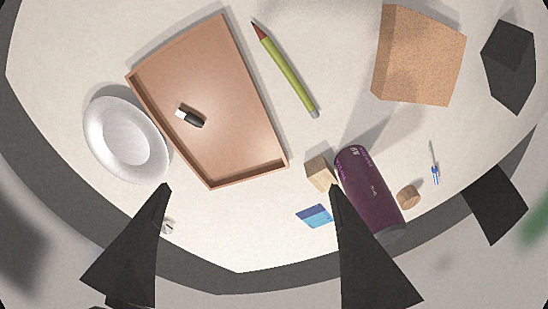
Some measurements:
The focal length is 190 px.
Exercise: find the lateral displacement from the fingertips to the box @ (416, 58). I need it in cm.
For the fingers to line up with the box @ (416, 58), the hand should shift 16.8 centimetres to the right.
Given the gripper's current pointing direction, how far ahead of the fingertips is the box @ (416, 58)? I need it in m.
The forward offset of the box @ (416, 58) from the gripper's fingertips along the gripper's axis is 0.111 metres.
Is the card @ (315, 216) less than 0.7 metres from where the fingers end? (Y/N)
Y
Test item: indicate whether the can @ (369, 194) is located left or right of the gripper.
To line up with the can @ (369, 194), the gripper must shift right.
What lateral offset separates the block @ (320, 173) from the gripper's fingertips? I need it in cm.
Seen from the wrist camera, the block @ (320, 173) is offset from the fingertips by 7.8 centimetres to the right.
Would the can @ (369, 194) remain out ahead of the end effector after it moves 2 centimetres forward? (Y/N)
Y
